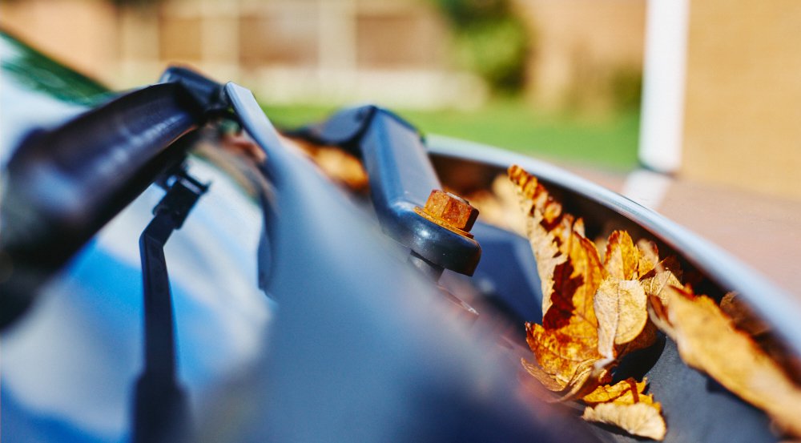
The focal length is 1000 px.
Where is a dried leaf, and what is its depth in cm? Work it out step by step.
Location: (570, 324)
Endpoints: (564, 394), (580, 237)
Apparent size = sqrt((580 - 564)**2 + (394 - 237)**2) = 158 px
Physical size ~ 6.2 cm
Depth = focal length * physical size / apparent size = 1000 * 6.2 / 158 = 39.2 cm
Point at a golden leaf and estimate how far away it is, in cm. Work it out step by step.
Location: (540, 227)
Endpoints: (519, 167), (549, 306)
Apparent size = sqrt((549 - 519)**2 + (306 - 167)**2) = 142 px
Physical size ~ 6.1 cm
Depth = focal length * physical size / apparent size = 1000 * 6.1 / 142 = 43.0 cm
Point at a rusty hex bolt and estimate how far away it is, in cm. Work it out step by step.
Location: (451, 210)
Endpoints: (428, 199), (475, 222)
Apparent size = sqrt((475 - 428)**2 + (222 - 199)**2) = 52 px
Physical size ~ 1.9 cm
Depth = focal length * physical size / apparent size = 1000 * 1.9 / 52 = 36.5 cm
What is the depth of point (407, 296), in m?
0.35
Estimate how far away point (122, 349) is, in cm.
33.3
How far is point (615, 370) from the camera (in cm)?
37.5
